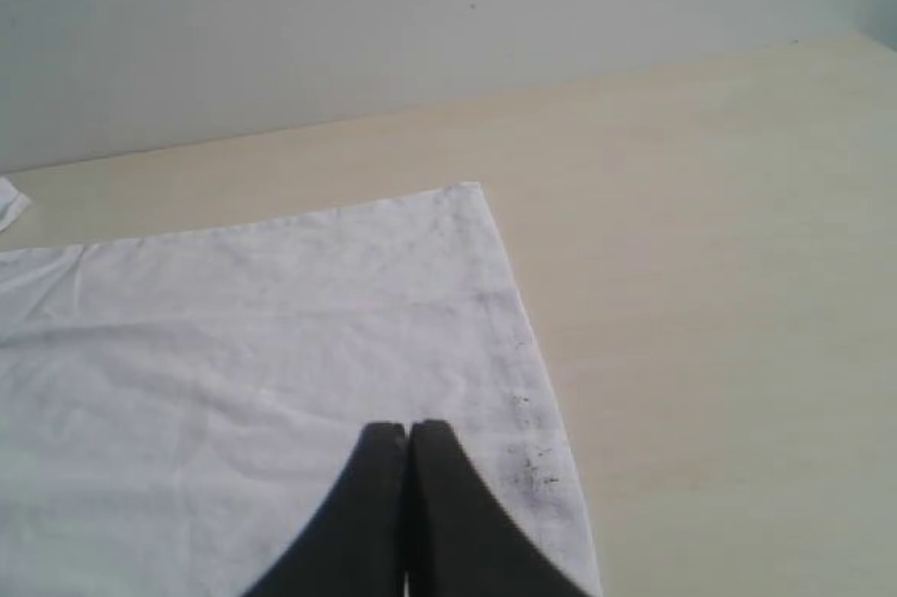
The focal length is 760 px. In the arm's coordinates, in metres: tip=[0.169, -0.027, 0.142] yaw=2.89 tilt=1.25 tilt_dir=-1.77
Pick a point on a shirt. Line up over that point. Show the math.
Shirt: pixel (190, 359)
Spot straight below the gripper: below the image
Gap right in the image ≈ -0.145 m
Gap up in the image ≈ 0.227 m
Image right, in the arm's axes = (cos(yaw), sin(yaw)) = (cos(2.89), sin(2.89)) = (-0.969, 0.249)
Image up, in the arm's axes = (-sin(yaw), cos(yaw)) = (-0.249, -0.969)
Move = gap right × image right + gap up × image up = -0.145 × (-0.969, 0.249) + 0.227 × (-0.249, -0.969) = (0.084, -0.256) m
Target = tip + move = (0.169, -0.027) + (0.084, -0.256) = (0.253, -0.283) m
Distance to move = √(0.084² + (-0.256)²) = 0.269 m
Lined up before moving (within 0.02 m)? 0.269 ≥ 0.02, so no
